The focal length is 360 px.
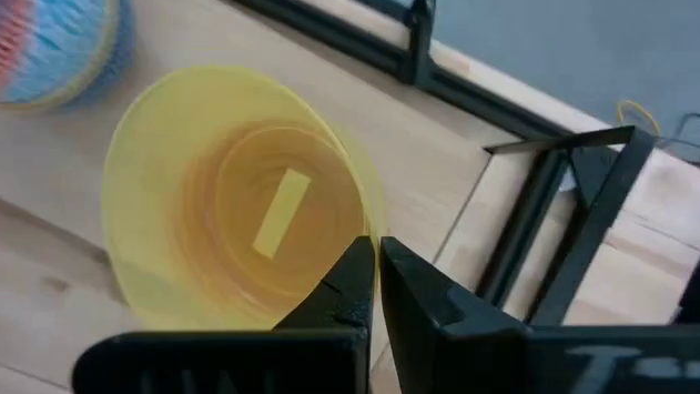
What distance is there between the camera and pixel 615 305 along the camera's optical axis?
0.338m

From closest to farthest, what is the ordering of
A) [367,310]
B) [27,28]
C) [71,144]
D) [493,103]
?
1. [367,310]
2. [27,28]
3. [71,144]
4. [493,103]

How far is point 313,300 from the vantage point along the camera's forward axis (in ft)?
0.220

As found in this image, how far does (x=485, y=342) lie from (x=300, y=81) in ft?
0.824

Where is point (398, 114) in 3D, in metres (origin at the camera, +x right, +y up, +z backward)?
(0.037, 0.063, -0.275)

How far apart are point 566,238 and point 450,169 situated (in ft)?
0.444

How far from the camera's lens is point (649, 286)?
341 millimetres

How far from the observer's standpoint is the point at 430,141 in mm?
280

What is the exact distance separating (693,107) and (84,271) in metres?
1.228

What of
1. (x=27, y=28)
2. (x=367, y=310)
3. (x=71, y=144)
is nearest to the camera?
(x=367, y=310)

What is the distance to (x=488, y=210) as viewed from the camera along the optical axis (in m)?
0.302

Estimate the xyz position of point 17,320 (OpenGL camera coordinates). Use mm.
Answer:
(-287, -106, -307)

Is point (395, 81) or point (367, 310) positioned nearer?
point (367, 310)

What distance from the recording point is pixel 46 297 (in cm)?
30.8

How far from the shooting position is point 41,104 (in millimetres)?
227

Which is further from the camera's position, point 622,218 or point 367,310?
point 622,218

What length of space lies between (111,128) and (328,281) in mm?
262

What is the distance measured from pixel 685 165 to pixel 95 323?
1.835 ft

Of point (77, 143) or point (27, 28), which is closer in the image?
point (27, 28)

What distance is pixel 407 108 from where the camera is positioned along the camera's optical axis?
10.82 inches

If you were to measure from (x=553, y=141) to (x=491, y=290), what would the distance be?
0.133 m

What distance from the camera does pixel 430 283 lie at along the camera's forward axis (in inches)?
2.95

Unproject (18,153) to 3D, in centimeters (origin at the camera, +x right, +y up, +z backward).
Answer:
(-24.2, 3.2, -25.9)
